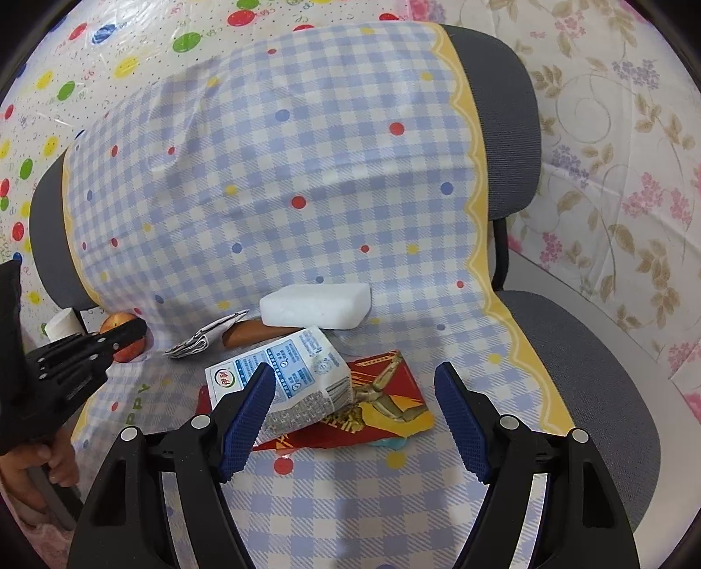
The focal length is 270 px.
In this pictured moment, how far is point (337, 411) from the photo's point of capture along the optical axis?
0.653ft

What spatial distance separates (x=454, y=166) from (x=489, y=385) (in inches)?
8.72

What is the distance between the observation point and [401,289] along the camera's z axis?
1.053 ft

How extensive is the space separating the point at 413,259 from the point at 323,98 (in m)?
0.21

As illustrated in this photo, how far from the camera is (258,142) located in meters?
0.23

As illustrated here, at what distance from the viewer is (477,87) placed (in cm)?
20.7

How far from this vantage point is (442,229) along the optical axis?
11.43 inches

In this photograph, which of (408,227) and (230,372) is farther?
(408,227)

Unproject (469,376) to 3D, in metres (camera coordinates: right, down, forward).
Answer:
(0.103, 0.070, 0.219)

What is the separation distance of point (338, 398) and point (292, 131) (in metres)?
0.25

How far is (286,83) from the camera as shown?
8.15 inches

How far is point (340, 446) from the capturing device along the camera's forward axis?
176 millimetres

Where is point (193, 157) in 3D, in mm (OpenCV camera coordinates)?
(-169, -148, 219)

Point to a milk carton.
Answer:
[281,385]

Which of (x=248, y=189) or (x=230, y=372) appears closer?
(x=230, y=372)

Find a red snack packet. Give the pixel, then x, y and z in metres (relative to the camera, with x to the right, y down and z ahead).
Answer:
(385, 406), at (0.025, 0.084, 0.197)

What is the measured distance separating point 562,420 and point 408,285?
0.750 ft

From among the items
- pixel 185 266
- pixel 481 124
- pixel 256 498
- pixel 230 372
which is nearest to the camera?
pixel 256 498

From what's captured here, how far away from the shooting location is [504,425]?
0.221ft

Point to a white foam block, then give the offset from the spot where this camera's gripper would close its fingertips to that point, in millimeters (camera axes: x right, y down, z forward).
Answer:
[315, 303], offset (-37, -31, 122)

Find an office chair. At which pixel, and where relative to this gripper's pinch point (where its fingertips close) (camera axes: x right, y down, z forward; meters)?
(504, 122), offset (0.169, -0.236, 0.092)
